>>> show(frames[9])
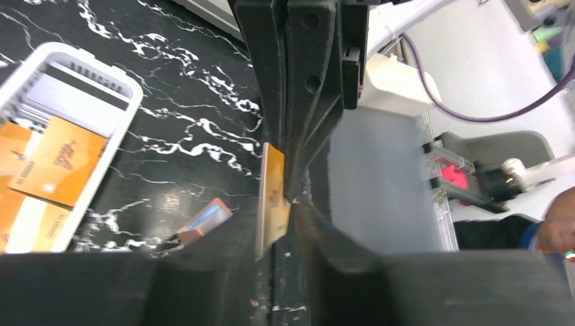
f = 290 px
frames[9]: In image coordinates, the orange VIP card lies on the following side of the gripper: left.
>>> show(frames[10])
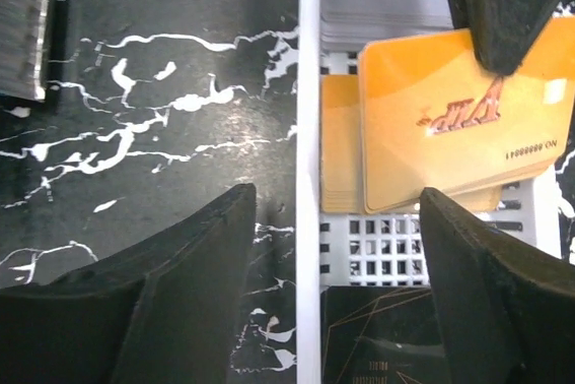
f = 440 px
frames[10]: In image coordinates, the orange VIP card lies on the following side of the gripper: right.
